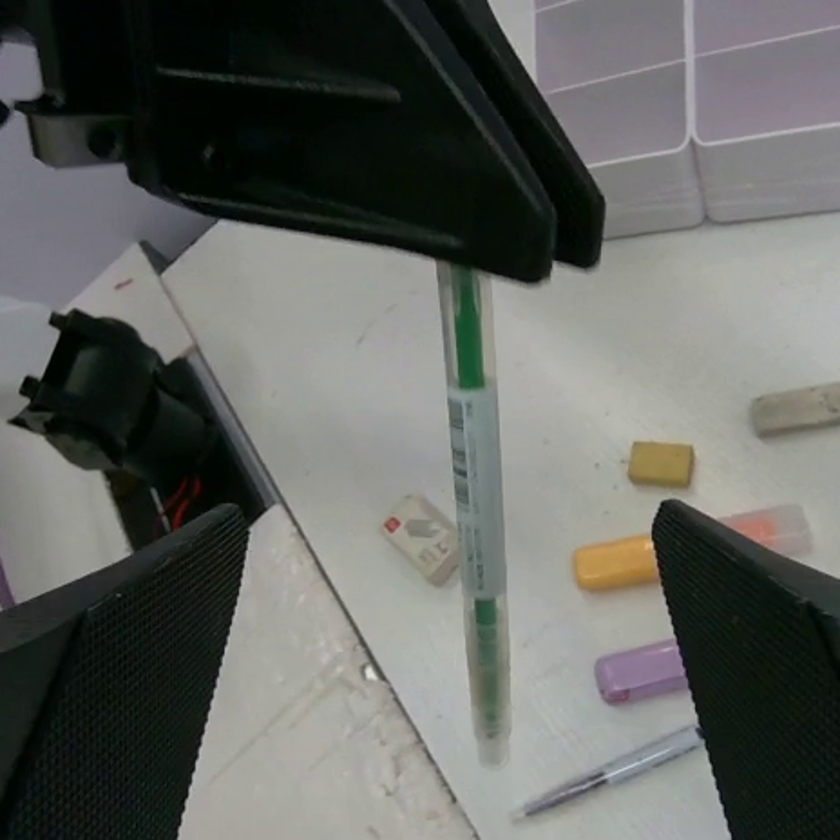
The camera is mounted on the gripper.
Weighing the thin green pen @ 464,288 against the beige eraser @ 661,464, the one closer to the hand is the thin green pen.
The side offset from the fingertips to the pale eraser @ 415,527 works out to 0.9 inches left.
In the photo, the orange highlighter @ 612,563 is found to the right of the gripper.
To be level with the pale eraser @ 415,527, the gripper must still advance 5.6 inches.
The forward distance from the fingertips along the gripper's axis to the orange highlighter @ 612,563 is 3.8 inches.
Depth-wise, along the approach, the purple highlighter @ 632,676 lies in front of the fingers by 1.6 inches.
